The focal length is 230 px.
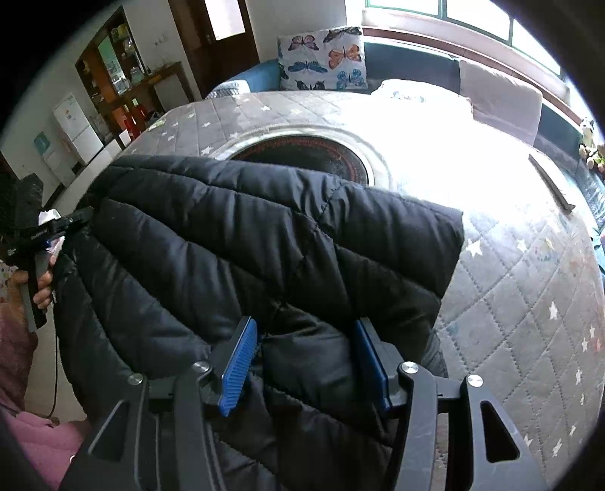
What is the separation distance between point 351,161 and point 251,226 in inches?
8.75

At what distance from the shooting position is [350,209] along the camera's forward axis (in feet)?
0.403

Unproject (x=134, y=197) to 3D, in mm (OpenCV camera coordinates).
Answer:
(-143, -55, 157)

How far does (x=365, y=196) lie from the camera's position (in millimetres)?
127

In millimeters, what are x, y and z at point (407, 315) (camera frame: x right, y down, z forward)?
(53, 27, 106)

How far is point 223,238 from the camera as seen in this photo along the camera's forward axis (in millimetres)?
128

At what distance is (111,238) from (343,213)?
175 millimetres

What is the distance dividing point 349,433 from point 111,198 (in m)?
0.265

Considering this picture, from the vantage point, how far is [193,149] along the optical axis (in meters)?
0.369

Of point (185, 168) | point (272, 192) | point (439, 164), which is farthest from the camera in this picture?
point (439, 164)

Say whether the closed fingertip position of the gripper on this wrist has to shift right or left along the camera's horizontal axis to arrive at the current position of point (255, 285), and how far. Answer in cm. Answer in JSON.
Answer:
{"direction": "left", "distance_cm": 2.5}

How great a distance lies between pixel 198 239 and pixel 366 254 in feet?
0.321

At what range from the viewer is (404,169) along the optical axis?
0.270 metres

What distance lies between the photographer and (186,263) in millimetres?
125

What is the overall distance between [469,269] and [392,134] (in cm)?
25.0

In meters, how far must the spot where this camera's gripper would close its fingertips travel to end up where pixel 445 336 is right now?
0.126

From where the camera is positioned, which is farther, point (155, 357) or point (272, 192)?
point (272, 192)

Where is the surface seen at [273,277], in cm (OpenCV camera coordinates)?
(-1.4, 0.8, 11.7)

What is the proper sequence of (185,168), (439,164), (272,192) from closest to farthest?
(272,192) → (185,168) → (439,164)

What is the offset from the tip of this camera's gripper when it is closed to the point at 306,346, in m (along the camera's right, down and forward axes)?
(0.001, 0.005, -0.022)

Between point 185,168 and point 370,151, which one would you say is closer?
point 185,168

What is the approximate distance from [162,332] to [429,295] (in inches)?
5.70

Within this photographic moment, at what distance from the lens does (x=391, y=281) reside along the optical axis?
10.9cm

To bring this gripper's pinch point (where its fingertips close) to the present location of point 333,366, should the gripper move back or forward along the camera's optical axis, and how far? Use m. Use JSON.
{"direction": "back", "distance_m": 0.028}

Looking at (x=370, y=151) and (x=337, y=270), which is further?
(x=370, y=151)

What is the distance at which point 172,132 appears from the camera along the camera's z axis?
0.447 m

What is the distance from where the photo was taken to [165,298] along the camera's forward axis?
11.8 cm
